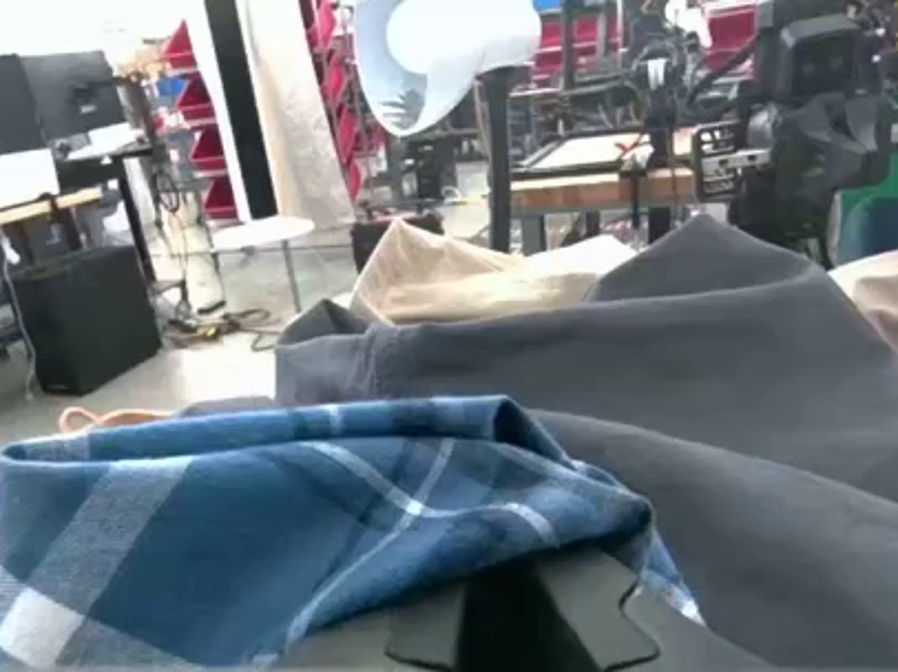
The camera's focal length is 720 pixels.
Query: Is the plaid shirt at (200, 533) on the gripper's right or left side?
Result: I'm going with left.
